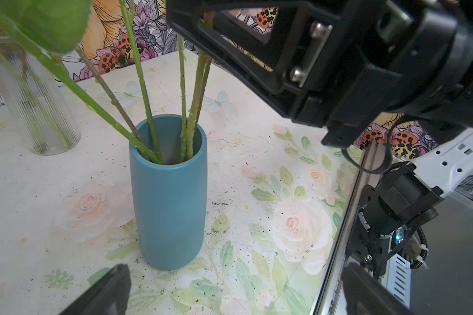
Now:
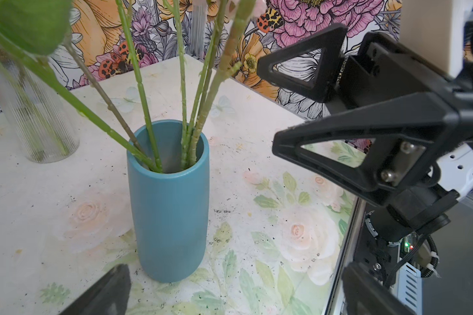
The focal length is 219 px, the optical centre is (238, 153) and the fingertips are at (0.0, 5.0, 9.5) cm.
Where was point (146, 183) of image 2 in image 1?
[147, 174]
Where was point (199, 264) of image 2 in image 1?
[197, 254]
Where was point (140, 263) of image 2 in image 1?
[141, 252]
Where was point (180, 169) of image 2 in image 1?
[180, 161]
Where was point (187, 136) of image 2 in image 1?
[186, 130]
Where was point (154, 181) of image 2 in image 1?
[154, 172]
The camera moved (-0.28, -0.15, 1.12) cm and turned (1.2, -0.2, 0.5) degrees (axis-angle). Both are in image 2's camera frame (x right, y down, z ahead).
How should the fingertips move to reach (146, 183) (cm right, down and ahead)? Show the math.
Match in image 1: (147, 174)
Lens distortion: small
Corrected for the turn = (147, 174) rotated by (-1.2, 0.2, -0.5) degrees = (148, 179)
Disparity in y = 179 - 183 = -4 px, too small to triangulate
Depth by eye ~ 17.7 cm
Right of the camera ~ -7.4 cm
Down from the camera ~ 2.2 cm
From the fingertips = (right, down, depth) - fingertips = (-7.4, 2.2, 17.7) - (0.0, 5.0, 9.5) = (-7.4, -2.8, 8.2) cm
Would the fingertips close on that exact spot? no
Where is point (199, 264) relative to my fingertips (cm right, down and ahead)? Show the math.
Match in image 1: (197, 254)
Lens distortion: small
Corrected for the turn = (197, 254) rotated by (-1.2, 0.2, -0.5) degrees = (198, 260)
Disparity in y = 260 - 264 = -4 px, too small to triangulate
Depth by eye ~ 32.2 cm
Right of the camera ~ -5.8 cm
Down from the camera ~ 15.3 cm
From the fingertips = (right, down, depth) - fingertips = (-5.8, 15.3, 32.2) - (0.0, 5.0, 9.5) = (-5.8, 10.3, 22.7) cm
Would the fingertips close on that exact spot? no
